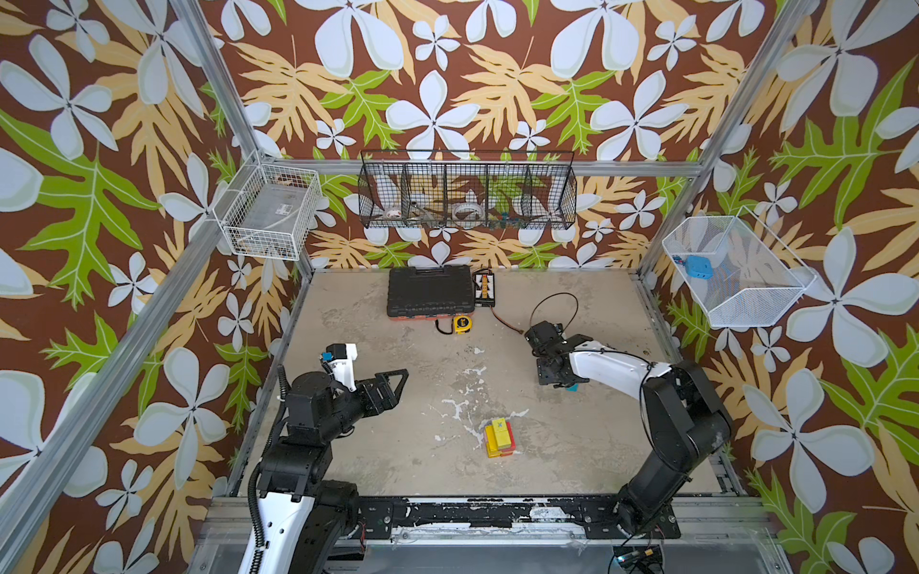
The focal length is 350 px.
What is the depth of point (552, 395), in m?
0.94
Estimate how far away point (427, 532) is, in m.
0.74
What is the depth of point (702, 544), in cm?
72.9
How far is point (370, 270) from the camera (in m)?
1.27
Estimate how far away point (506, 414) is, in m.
0.91
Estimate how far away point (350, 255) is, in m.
1.22
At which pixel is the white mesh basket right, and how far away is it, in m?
(724, 264), 0.883 m
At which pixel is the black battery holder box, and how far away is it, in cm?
(484, 283), 116.8 cm
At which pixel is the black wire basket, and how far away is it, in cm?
(518, 189), 98.2 cm
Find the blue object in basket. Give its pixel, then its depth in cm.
(697, 267), 87.0 cm
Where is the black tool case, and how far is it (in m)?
(431, 291), 1.133 m
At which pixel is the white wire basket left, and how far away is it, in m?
(273, 208), 0.879 m
